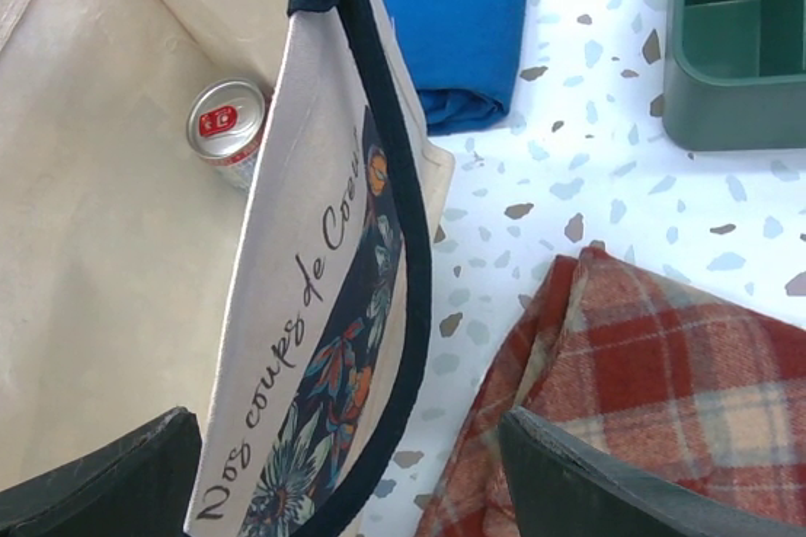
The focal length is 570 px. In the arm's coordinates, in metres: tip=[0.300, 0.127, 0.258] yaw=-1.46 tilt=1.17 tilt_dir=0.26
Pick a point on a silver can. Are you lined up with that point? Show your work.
Silver can: pixel (229, 111)
Spot straight below the gripper: (468, 471)
Error right in the picture: about -0.108 m
Error up in the picture: about 0.196 m
Picture right, in the arm's axes = (cos(yaw), sin(yaw)) = (cos(-1.46), sin(-1.46)) = (0.111, -0.994)
Picture up, in the arm's axes = (-sin(yaw), cos(yaw)) = (0.994, 0.111)
Move = error right * picture right + error up * picture up = -0.108 * (0.111, -0.994) + 0.196 * (0.994, 0.111) = (0.183, 0.129) m
Goal = tip + move = (0.300, 0.127) + (0.183, 0.129) = (0.483, 0.256) m
Distance to move = sqrt(0.183^2 + 0.129^2) = 0.224 m
Lined up (within 0.02 m)? 0.224 >= 0.02, so no
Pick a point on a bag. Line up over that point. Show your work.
Bag: pixel (76, 281)
Spot straight below the gripper: (468, 471)
Error right in the picture: about -0.198 m
Error up in the picture: about 0.102 m
Picture right, in the arm's axes = (cos(yaw), sin(yaw)) = (cos(-1.46), sin(-1.46)) = (0.111, -0.994)
Picture up, in the arm's axes = (-sin(yaw), cos(yaw)) = (0.994, 0.111)
Move = error right * picture right + error up * picture up = -0.198 * (0.111, -0.994) + 0.102 * (0.994, 0.111) = (0.079, 0.208) m
Goal = tip + move = (0.300, 0.127) + (0.079, 0.208) = (0.379, 0.335) m
Distance to move = sqrt(0.079^2 + 0.208^2) = 0.222 m
Lined up already (within 0.02 m)? 0.222 >= 0.02, so no
